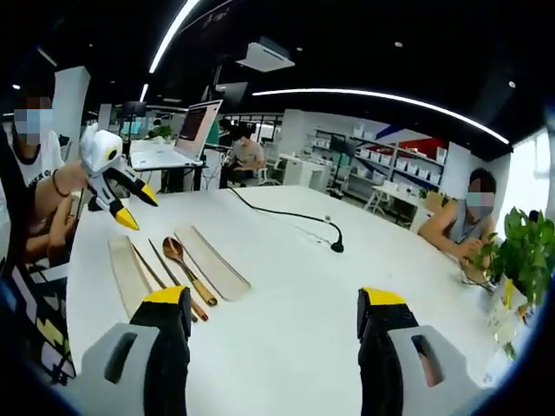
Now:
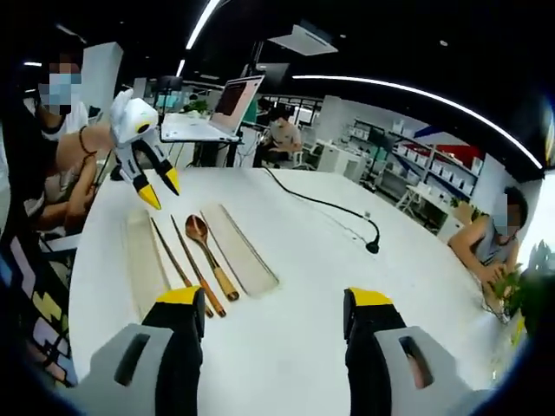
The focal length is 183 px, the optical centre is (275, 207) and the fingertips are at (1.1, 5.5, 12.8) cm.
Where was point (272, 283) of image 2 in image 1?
[246, 289]
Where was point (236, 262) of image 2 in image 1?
[211, 273]
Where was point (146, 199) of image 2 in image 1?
[124, 222]
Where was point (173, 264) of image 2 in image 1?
[157, 281]
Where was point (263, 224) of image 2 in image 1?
[232, 239]
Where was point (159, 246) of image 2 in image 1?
[143, 267]
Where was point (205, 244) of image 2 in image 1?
[182, 261]
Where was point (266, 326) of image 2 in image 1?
[245, 325]
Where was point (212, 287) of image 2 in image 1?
[193, 296]
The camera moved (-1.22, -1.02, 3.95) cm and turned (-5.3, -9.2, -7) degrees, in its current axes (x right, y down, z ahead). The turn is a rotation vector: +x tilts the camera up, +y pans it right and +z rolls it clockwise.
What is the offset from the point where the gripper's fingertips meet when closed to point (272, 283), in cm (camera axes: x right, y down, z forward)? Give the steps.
Same point in image 1: (246, 289)
Lens distortion: too large to triangulate
Depth by eye ≈ 25.8 cm
Right of the camera ≈ -0.4 cm
Down from the camera ≈ 11.5 cm
From the fingertips = (right, down, depth) - fingertips = (-0.4, 11.5, 25.8) - (1.1, 5.5, 12.8) = (-1.5, 6.0, 13.0) cm
Between the fingers? no
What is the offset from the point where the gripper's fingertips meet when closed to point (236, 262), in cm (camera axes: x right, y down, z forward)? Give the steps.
Same point in image 1: (211, 273)
Lens distortion: too large to triangulate
Depth by eye ≈ 27.9 cm
Right of the camera ≈ -6.3 cm
Down from the camera ≈ 8.8 cm
From the fingertips = (right, down, depth) - fingertips = (-6.3, 8.8, 27.9) - (1.1, 5.5, 12.8) = (-7.4, 3.3, 15.1) cm
Between the fingers? no
